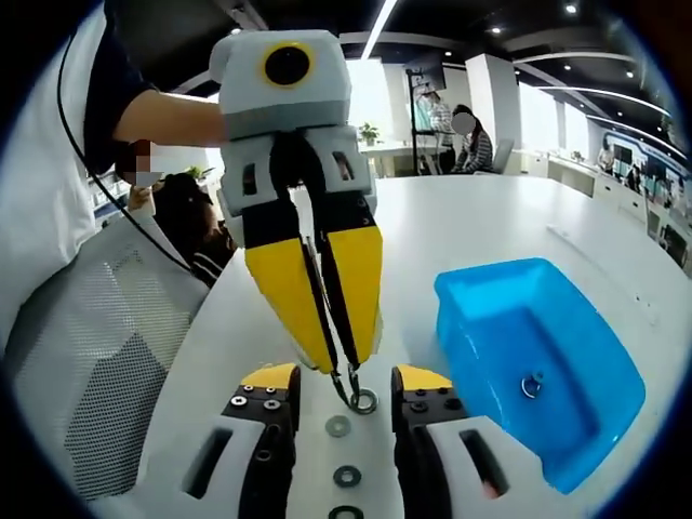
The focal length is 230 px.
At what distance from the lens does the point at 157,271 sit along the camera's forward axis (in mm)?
213

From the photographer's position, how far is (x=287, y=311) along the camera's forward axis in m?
0.072

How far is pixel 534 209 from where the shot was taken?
0.385 metres

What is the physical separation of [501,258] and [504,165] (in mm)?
1948

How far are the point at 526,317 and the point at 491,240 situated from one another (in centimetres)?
16.4

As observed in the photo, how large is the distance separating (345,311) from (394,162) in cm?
287.7

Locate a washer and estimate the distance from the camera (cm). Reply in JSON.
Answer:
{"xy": [363, 402], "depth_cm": 13.5}

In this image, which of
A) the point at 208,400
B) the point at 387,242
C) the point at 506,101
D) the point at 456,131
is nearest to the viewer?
the point at 208,400

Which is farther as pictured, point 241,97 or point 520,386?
point 520,386

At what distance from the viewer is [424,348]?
0.166m

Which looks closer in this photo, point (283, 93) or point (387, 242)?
point (283, 93)

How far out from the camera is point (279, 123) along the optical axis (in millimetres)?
111

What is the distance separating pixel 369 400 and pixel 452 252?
218mm

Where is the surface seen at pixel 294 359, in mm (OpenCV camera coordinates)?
(-44, 77, 173)

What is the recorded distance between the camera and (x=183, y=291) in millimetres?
242

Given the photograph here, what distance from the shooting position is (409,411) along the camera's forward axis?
0.070m

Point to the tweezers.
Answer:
[328,303]

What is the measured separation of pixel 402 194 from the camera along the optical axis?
0.532 metres

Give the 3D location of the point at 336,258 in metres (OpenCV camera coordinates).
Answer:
(-0.004, -0.003, 0.082)
